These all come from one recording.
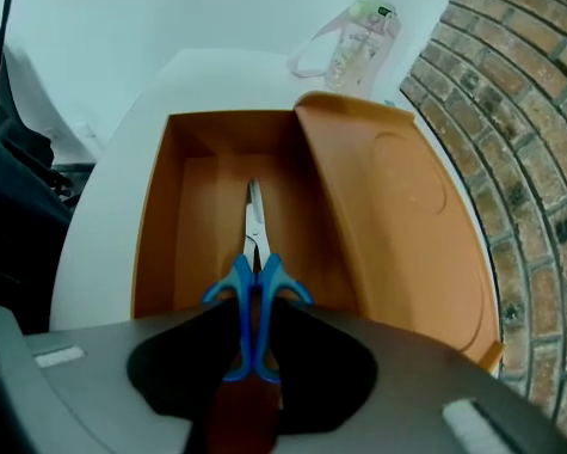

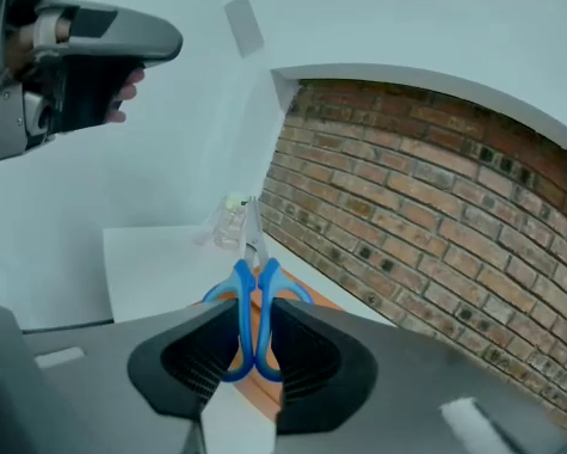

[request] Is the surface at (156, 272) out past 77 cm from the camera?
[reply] nope
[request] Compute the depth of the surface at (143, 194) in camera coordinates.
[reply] 55.6 cm
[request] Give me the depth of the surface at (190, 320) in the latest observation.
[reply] 7.6 cm
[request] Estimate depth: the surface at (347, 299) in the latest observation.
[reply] 58.5 cm
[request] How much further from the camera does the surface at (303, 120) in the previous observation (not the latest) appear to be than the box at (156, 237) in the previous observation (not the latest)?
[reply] 2.9 cm
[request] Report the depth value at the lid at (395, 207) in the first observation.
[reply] 11.6 cm
